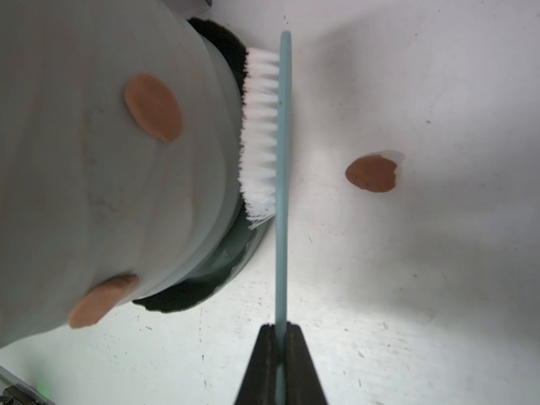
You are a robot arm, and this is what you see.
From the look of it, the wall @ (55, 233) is 8.2 centimetres from the camera.
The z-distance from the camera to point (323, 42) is 16.6 centimetres.
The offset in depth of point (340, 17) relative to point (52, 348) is -16.6 centimetres.
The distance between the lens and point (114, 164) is 9.3 centimetres.
